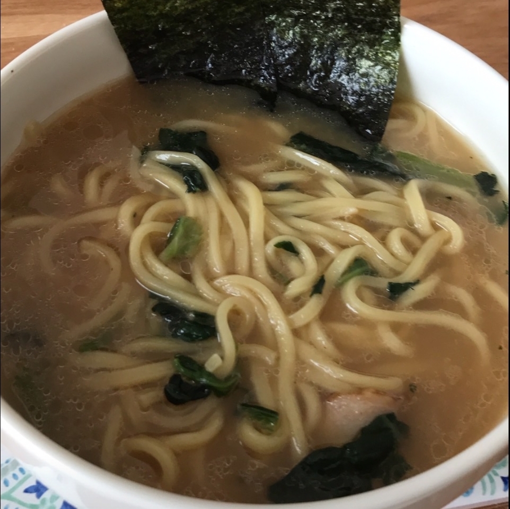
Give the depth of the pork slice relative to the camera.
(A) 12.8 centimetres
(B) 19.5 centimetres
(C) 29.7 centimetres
C
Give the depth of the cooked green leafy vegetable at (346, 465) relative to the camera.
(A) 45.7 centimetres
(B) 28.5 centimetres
B
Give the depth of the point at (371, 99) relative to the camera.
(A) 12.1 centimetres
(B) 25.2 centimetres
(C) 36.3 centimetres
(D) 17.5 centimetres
C
